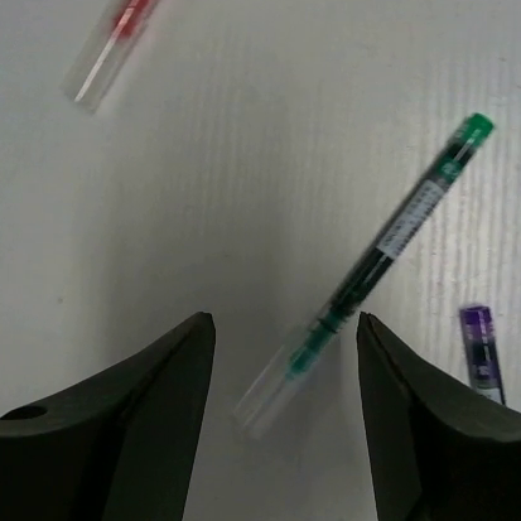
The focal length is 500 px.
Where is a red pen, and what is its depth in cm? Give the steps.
Position in the image: (101, 58)
Edges: (104, 18), (137, 38)
Size in pixels = √((137 − 104)² + (38 − 18)²) = 39 px
True size ≈ 1.5 cm
Depth = focal length × true size / size in pixels = 500 × 1.5 / 39 = 19.2 cm
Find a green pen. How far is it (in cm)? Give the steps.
Position in the image: (284, 376)
Edges: (244, 428), (480, 114)
Size in pixels = √((480 − 244)² + (428 − 114)²) = 393 px
True size ≈ 14.4 cm
Depth = focal length × true size / size in pixels = 500 × 14.4 / 393 = 18.3 cm
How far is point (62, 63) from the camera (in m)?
0.19
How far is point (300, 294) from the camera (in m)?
0.18
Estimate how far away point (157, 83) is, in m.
0.18
